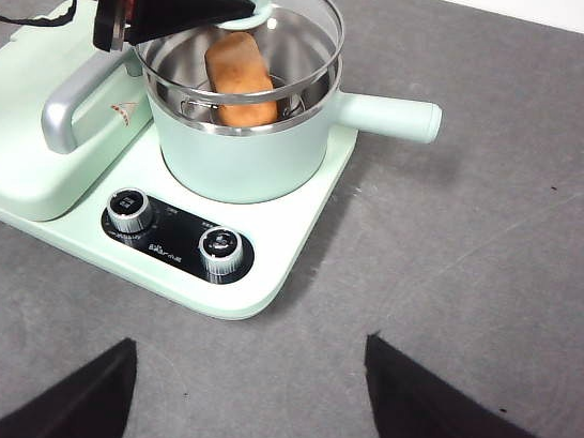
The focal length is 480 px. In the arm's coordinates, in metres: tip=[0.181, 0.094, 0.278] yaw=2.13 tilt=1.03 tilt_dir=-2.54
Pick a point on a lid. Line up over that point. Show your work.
Lid: pixel (311, 26)
Going straight down, the gripper lands: below the image
Gap right in the image ≈ 0.042 m
Gap up in the image ≈ 0.323 m
Image right, in the arm's axes = (cos(yaw), sin(yaw)) = (cos(2.13), sin(2.13)) = (-0.531, 0.848)
Image up, in the arm's axes = (-sin(yaw), cos(yaw)) = (-0.848, -0.531)
Move = gap right × image right + gap up × image up = 0.042 × (-0.531, 0.848) + 0.323 × (-0.848, -0.531) = (-0.296, -0.136) m
Target = tip + move = (0.181, 0.094) + (-0.296, -0.136) = (-0.115, -0.042) m
Length of the move = √((-0.296)² + (-0.136)²) = 0.326 m
Already lined up (within 0.02 m)? 0.326 ≥ 0.02, so no
